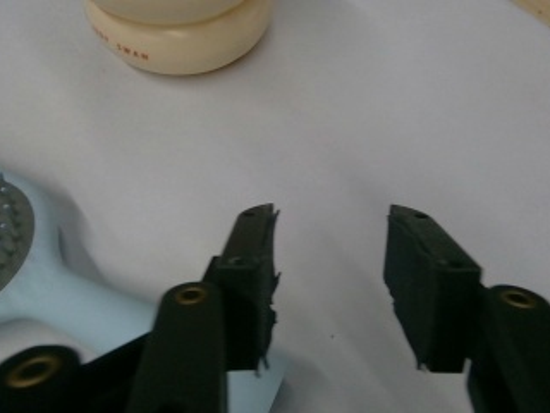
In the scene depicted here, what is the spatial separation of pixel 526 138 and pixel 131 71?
22.6cm

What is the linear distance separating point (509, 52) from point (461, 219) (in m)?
0.129

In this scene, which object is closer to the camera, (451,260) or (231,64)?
(451,260)

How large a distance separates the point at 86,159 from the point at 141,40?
6.5 centimetres

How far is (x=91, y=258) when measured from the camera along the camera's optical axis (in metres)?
0.170

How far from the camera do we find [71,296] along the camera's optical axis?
0.147 meters

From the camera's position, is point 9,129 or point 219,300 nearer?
point 219,300

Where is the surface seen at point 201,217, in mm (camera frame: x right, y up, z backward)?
(-34, -5, -178)

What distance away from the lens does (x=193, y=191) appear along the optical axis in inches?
7.25

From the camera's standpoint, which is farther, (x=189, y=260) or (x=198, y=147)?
(x=198, y=147)

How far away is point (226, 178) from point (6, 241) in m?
0.093

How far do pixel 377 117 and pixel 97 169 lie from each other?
14.9 cm

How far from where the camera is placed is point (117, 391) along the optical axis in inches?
2.43

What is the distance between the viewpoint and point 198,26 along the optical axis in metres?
0.186

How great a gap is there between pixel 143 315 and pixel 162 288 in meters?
0.019

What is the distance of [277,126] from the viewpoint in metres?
0.201

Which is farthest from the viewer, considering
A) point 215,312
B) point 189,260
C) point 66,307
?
point 189,260

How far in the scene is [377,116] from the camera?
20.5cm

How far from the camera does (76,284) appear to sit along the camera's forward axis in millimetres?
149

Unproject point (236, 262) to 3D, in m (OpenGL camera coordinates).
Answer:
(-0.008, -0.011, -0.075)

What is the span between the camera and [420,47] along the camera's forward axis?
0.229 metres

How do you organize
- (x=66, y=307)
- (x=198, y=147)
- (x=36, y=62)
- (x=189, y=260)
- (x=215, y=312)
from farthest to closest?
(x=36, y=62) → (x=198, y=147) → (x=189, y=260) → (x=66, y=307) → (x=215, y=312)

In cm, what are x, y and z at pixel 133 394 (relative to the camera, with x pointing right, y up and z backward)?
(-1.8, -2.4, -4.9)
